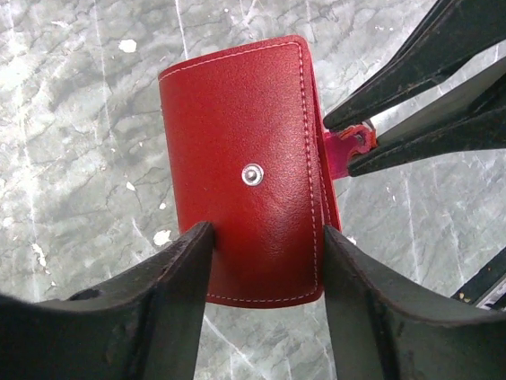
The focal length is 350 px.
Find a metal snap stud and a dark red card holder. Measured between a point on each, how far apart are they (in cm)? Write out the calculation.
Metal snap stud: pixel (251, 174), depth ≈ 13.3 cm
Dark red card holder: pixel (241, 113), depth ≈ 13.3 cm
Offset across the image ≈ 2.3 cm
Depth offset = 13.3 - 13.3 = 0.0 cm
Total distance = √(offset across the image² + depth offset²) = √(2.3² + 0.0²) = 2.3 cm
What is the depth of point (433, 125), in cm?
8.9
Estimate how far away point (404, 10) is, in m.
0.23
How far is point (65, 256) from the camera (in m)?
0.16
